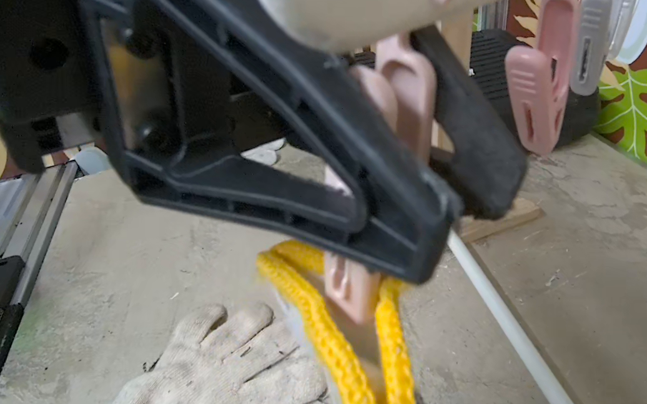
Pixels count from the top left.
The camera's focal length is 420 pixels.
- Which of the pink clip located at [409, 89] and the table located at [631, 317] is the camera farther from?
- The farther one is the table.
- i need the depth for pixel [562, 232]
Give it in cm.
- Close to 42.0 cm.
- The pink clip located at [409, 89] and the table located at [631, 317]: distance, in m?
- Roughly 0.373 m in a straight line.
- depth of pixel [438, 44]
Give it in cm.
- That's 8.1 cm.
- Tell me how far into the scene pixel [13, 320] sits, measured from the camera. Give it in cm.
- Pixel [13, 320] sits about 46.8 cm away.
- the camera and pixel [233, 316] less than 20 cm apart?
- no
